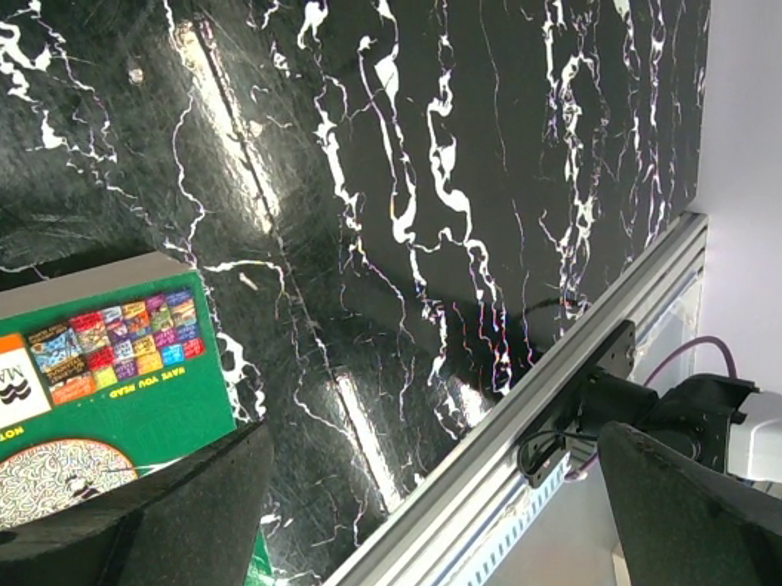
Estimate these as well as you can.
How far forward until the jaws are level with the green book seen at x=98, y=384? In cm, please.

3.9 centimeters

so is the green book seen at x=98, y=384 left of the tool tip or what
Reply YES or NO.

YES

